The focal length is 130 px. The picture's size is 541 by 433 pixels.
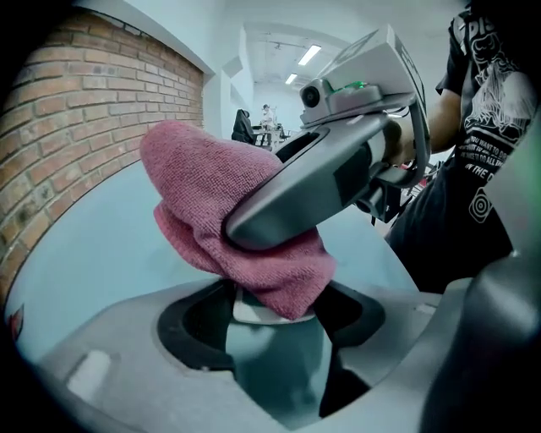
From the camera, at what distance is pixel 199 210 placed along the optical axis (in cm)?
6.3

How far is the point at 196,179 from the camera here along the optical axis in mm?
61

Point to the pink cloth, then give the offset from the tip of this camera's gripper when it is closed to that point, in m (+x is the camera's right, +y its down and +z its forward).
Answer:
[225, 211], offset (-0.035, -0.054, -0.041)

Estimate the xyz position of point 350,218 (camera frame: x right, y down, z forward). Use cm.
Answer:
(13.0, 1.0, 19.9)

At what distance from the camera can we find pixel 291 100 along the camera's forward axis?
337.8cm

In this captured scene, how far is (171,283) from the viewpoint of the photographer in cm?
8.9

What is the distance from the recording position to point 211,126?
113.8cm

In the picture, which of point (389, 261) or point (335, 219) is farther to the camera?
point (335, 219)

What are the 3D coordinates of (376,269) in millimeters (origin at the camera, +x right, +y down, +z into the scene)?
(123, 68, 122)

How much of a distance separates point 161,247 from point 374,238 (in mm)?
288

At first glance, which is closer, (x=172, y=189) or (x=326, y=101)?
(x=172, y=189)

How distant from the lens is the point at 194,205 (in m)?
0.062

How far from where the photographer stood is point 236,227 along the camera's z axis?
0.066 meters

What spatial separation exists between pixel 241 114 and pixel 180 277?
248.6 centimetres

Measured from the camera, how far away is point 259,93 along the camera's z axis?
10.305ft

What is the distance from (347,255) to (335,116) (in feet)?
0.486

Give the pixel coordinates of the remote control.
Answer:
[267, 312]

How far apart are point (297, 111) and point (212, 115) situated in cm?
371.7

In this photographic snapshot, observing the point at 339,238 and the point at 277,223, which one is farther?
the point at 339,238
